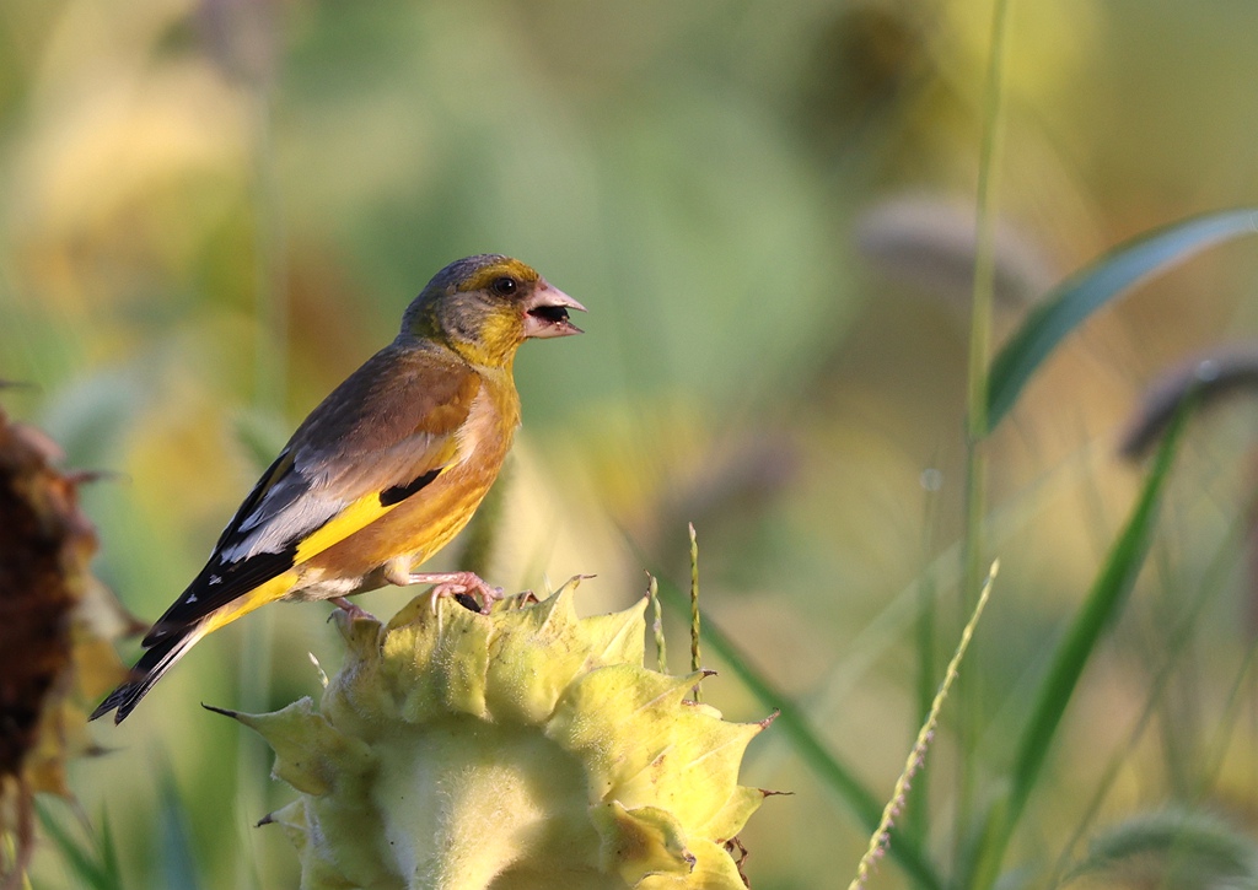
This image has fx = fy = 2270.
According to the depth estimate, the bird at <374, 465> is forty-five centimetres from the camera.
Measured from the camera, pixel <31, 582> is thirty-three centimetres away.
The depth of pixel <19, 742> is thirty-two centimetres.
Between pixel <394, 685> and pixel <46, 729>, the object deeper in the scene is pixel <394, 685>.
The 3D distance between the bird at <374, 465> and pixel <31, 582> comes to thirteen centimetres.
